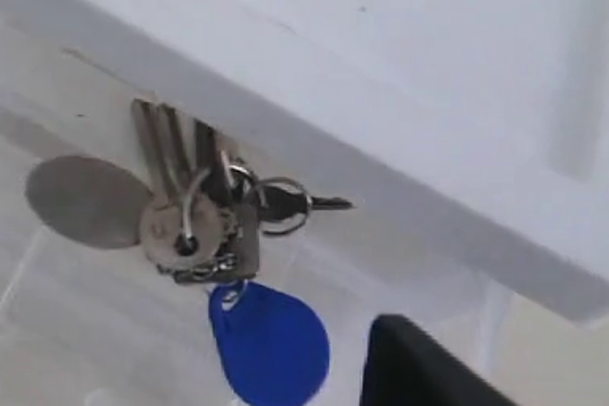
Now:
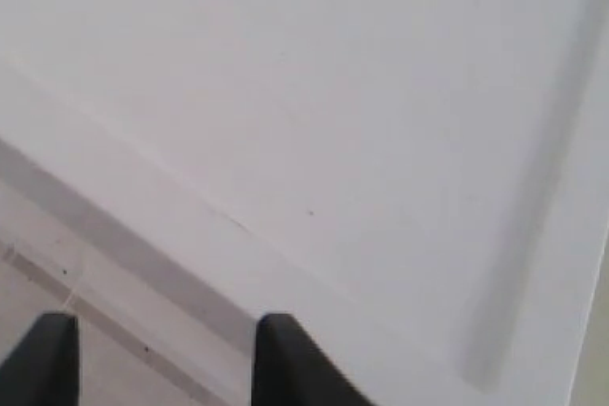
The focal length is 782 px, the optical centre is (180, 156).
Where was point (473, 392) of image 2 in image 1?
[568, 183]
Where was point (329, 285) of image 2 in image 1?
[398, 85]
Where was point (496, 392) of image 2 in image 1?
[593, 180]
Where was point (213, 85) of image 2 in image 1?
out of view
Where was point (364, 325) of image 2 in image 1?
[443, 124]
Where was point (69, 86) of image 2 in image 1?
out of view
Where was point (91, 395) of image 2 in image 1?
[111, 266]
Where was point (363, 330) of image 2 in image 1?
[442, 130]
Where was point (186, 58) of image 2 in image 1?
out of view
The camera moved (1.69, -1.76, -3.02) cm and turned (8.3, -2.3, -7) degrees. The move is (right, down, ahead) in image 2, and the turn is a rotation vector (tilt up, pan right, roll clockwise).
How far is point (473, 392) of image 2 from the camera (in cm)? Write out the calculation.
Same point in image 1: (568, 183)
Lens distortion: small
With the camera's turn undone = (568, 183) rotated by (-8.3, 2.3, 7) degrees = (603, 351)
Shift in x = 603 - 473 = 130 px
Pixels from centre = 603 - 180 = 423 px
Depth = (focal length * move right - pixels from centre * move ahead) / shift = (782 * 1.69 - 423 * (-3.02)) / 130 = (1321.58 - (-1277.46)) / 130 = 2599.04 / 130 = 20.0 cm
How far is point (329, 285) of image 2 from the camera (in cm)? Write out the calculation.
Same point in image 1: (398, 85)
Lens distortion: small
With the camera's turn undone = (398, 85) rotated by (-8.3, 2.3, 7) degrees = (432, 227)
Shift in x = 432 - 329 = 103 px
Pixels from centre = 432 - 180 = 252 px
Depth = (focal length * move right - pixels from centre * move ahead) / shift = (782 * 1.69 - 252 * (-3.02)) / 103 = (1321.58 - (-761.04)) / 103 = 2082.62 / 103 = 20.2 cm
